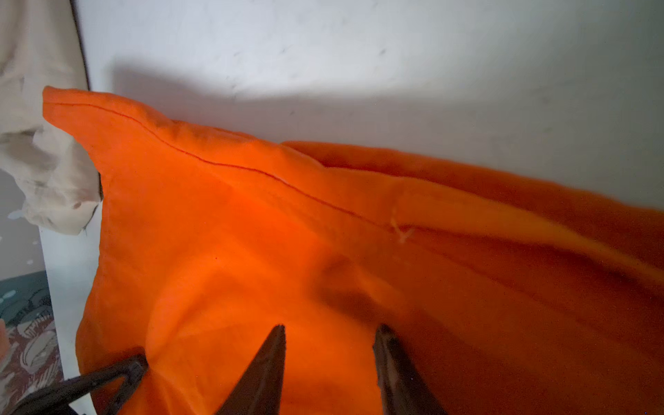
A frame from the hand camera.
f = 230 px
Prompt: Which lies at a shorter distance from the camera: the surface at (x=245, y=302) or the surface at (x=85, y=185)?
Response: That would be the surface at (x=245, y=302).

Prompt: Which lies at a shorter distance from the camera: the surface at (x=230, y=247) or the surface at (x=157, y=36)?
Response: That would be the surface at (x=230, y=247).

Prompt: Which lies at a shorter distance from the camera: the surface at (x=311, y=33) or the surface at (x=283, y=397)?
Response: That would be the surface at (x=311, y=33).

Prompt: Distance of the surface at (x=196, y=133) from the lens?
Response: I'd say 0.123 m.

